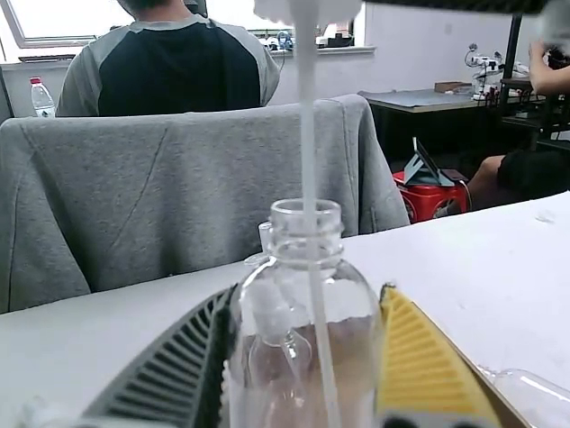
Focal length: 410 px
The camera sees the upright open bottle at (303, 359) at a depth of 115 millimeters.
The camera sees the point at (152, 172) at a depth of 442 millimeters.
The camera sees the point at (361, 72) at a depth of 2258 millimeters.
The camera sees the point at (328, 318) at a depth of 114 millimeters.
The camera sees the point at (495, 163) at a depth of 1245 millimeters.
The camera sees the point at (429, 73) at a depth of 2385 millimeters.
